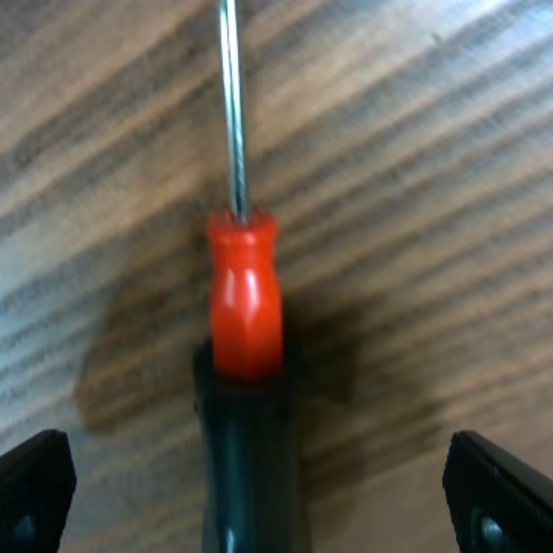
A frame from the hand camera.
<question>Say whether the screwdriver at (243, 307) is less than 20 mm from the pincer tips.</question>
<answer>nope</answer>
